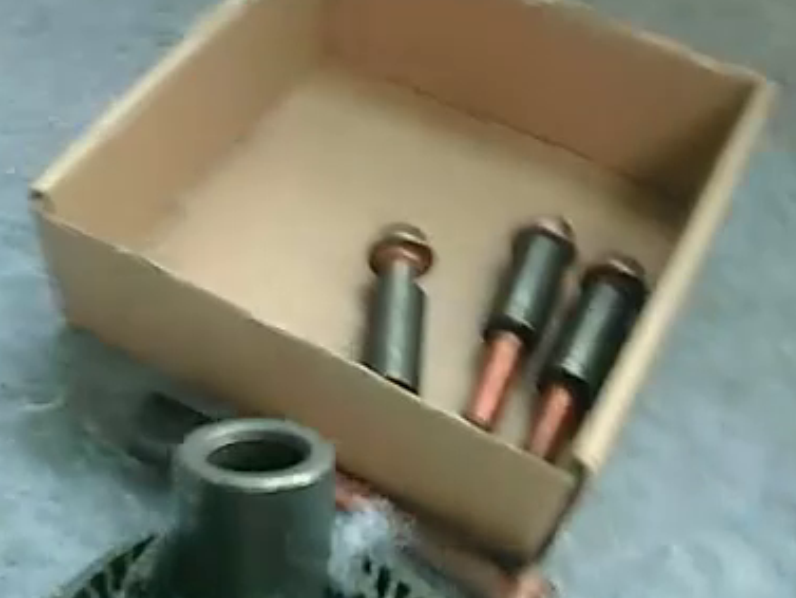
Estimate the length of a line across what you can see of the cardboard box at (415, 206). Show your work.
Real span ≈ 15.2 cm
Edges: (148, 75), (665, 330)
Apparent span = √((665 - 148)² + (330 - 75)²) = 576 px
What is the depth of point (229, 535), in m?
0.105
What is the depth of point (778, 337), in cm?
28.6
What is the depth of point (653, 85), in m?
0.293
